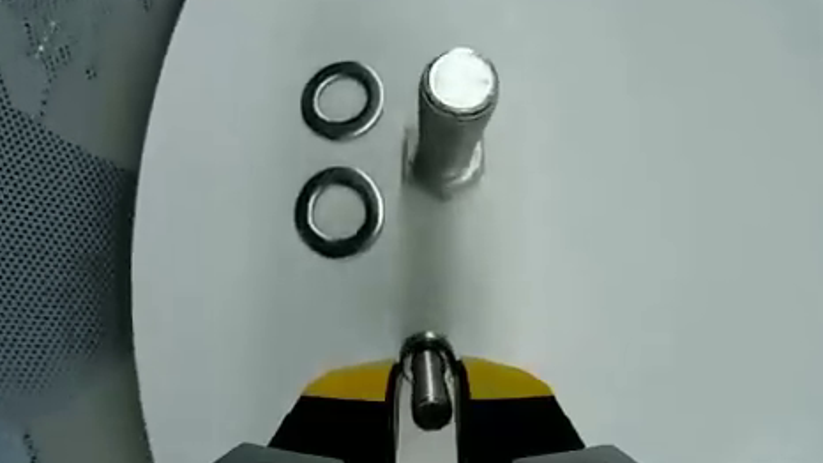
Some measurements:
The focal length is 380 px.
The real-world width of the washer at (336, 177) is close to 1.4 inches.
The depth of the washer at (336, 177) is 5.9 inches.
